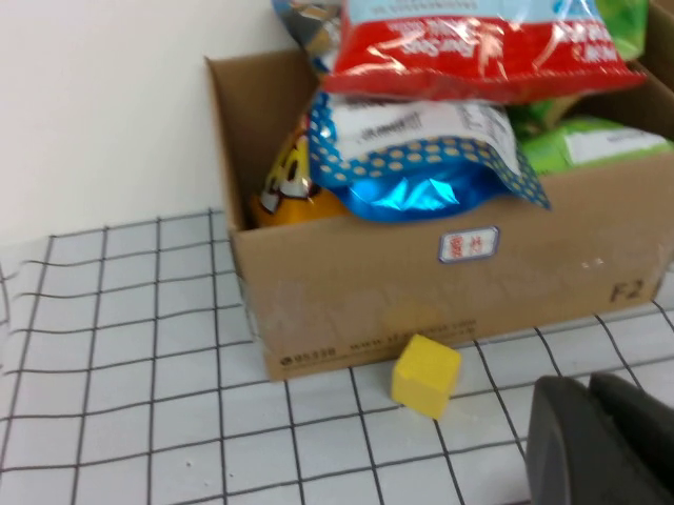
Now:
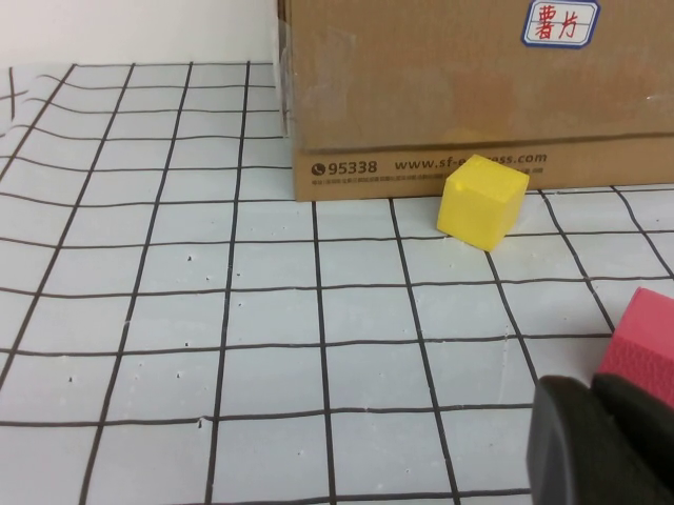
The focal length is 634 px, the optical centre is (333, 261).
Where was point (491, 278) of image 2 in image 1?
[440, 450]
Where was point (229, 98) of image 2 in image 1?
[198, 260]
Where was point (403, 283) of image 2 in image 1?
[369, 465]
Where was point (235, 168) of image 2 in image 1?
[214, 348]
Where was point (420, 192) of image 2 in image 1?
[375, 358]
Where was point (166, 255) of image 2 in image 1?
[168, 462]
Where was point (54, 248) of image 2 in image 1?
[73, 468]
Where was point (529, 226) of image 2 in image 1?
[468, 384]
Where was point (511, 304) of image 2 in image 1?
[458, 478]
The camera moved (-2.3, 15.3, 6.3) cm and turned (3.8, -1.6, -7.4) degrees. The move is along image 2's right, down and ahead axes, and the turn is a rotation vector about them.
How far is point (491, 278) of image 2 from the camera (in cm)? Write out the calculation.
Match in image 1: (440, 450)
Lens distortion: small
Without the rotation = (440, 450) rotated by (-3.8, 1.6, 7.4) degrees = (432, 512)
Disparity in y = 512 - 278 = 234 px
Pixels from centre = 512 - 261 = 251 px
Depth = (focal length · move down - pixels from centre · move ahead) / disparity = (634 · 15.3 - 251 · 6.3) / 234 = (9700.2 - 1581.3) / 234 = 8118.9 / 234 = 34.7 cm
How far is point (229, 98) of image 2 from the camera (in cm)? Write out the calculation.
Match in image 1: (198, 260)
Lens distortion: small
Without the rotation = (198, 260) rotated by (-3.8, 1.6, 7.4) degrees = (215, 286)
Disparity in y = 286 - 98 = 188 px
Pixels from centre = 286 - 261 = 25 px
Depth = (focal length · move down - pixels from centre · move ahead) / disparity = (634 · 15.3 - 25 · 6.3) / 188 = (9700.2 - 157.5) / 188 = 9542.7 / 188 = 50.8 cm
